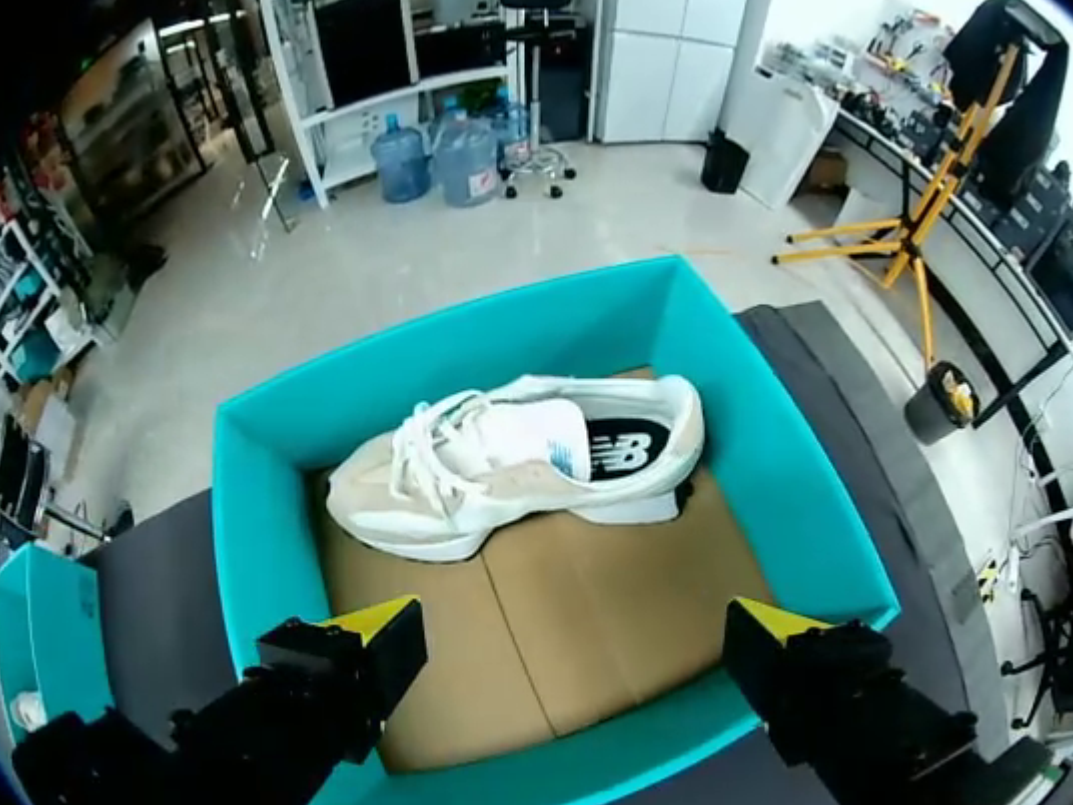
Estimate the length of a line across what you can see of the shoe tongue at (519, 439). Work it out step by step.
Physical span: about 8.3 cm
Edge pixels: (461, 439), (587, 439)
Span in the image = 587 - 461 = 126 px
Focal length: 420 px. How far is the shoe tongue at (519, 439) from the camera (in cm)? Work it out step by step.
Depth = focal length * physical span / span in the image = 420 * 8.3 / 126 = 27.7 cm
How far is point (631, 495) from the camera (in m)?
0.270
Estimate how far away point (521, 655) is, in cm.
29.3
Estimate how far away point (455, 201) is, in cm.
170.4
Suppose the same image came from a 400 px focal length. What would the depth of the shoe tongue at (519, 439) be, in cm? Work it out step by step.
Depth = focal length * physical span / span in the image = 400 * 8.3 / 126 = 26.3 cm
